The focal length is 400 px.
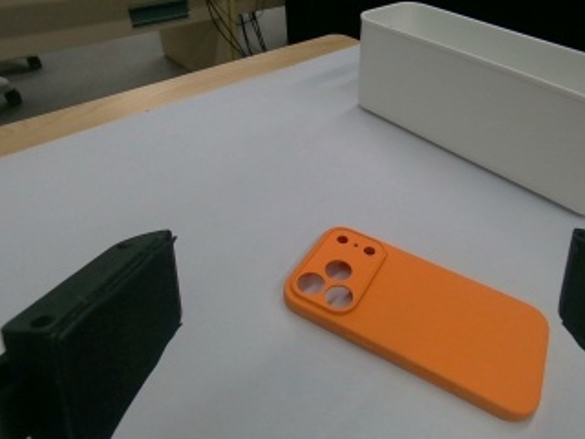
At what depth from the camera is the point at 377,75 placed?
38.8 cm

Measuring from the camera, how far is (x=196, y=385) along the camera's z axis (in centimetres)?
20.9

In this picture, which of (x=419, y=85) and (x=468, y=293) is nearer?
(x=468, y=293)

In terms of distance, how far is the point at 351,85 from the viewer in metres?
0.474

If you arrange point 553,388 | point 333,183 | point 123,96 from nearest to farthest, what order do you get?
point 553,388 → point 333,183 → point 123,96

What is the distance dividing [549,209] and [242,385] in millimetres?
279

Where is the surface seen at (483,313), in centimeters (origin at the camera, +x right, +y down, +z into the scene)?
(11.4, 5.6, 22.7)

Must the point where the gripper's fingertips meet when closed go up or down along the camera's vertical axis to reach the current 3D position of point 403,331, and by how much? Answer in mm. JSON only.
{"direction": "down", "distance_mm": 56}

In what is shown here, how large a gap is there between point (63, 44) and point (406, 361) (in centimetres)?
143.1

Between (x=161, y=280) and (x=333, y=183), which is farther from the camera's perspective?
(x=333, y=183)

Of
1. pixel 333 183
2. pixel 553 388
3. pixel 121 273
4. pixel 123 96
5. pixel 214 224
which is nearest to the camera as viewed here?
pixel 121 273

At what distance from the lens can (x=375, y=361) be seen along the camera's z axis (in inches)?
8.58

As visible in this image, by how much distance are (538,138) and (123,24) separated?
4.599 ft

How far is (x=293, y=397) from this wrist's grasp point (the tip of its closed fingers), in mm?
126

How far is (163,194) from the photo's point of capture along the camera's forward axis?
0.321 metres

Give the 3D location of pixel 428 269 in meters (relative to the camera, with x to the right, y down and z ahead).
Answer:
(0.089, 0.033, 0.252)

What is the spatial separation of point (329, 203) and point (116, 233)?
0.516 ft

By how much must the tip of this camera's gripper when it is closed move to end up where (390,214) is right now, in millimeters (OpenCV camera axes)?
(57, -11, 194)

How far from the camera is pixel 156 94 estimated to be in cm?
48.7

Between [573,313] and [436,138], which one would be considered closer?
[573,313]

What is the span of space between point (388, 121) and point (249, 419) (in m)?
0.320

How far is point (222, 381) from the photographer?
211mm

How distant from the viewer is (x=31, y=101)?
1.632 metres

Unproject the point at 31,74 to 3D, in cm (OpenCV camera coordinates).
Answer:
(-111.8, -62.8, 180.6)

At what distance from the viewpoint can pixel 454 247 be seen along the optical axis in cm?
28.1

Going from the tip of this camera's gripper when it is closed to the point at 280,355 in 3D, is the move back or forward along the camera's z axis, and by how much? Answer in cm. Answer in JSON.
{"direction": "forward", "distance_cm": 10.9}

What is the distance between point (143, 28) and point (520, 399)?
1.527 m
